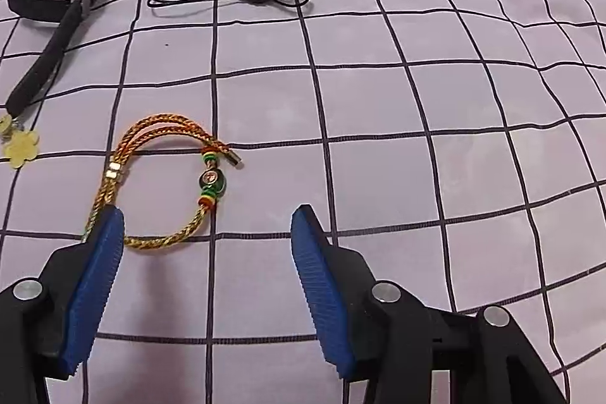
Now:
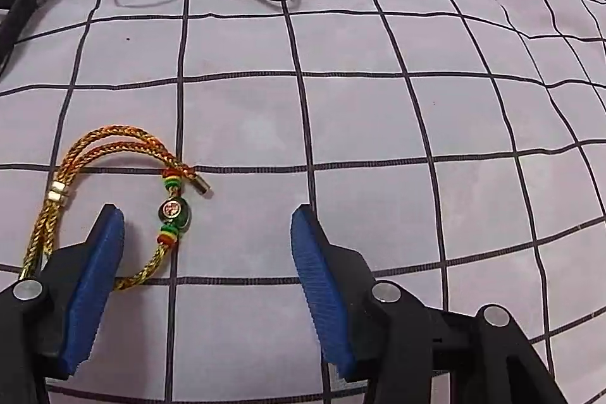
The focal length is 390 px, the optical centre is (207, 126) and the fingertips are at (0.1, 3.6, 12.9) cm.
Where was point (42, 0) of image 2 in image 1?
[86, 13]
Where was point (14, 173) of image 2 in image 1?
[75, 159]
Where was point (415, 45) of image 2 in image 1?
[414, 38]
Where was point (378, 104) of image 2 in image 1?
[381, 90]
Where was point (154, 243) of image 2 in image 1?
[195, 206]
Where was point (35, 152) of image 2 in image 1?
[92, 140]
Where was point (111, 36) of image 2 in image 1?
[152, 43]
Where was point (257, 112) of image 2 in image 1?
[278, 99]
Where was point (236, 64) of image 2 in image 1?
[260, 61]
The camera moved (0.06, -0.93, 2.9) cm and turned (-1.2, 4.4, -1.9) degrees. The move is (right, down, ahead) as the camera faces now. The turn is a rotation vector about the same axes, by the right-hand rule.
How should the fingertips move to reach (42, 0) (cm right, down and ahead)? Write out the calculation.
Match in image 1: (86, 13)
Lens distortion: too large to triangulate
Depth ≈ 19.3 cm
Right of the camera ≈ -9.1 cm
Down from the camera ≈ -7.0 cm
From the fingertips = (right, down, depth) - fingertips = (-9.1, -7.0, 19.3) - (0.1, 3.6, 12.9) = (-9.2, -10.6, 6.4) cm
Between the fingers? no
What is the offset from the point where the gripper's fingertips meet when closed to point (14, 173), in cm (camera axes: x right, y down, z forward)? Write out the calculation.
Match in image 1: (75, 159)
Lens distortion: too large to triangulate
Depth ≈ 13.6 cm
Right of the camera ≈ -7.4 cm
Down from the camera ≈ 1.8 cm
From the fingertips = (right, down, depth) - fingertips = (-7.4, 1.8, 13.6) - (0.1, 3.6, 12.9) = (-7.5, -1.8, 0.7) cm
Between the fingers? no
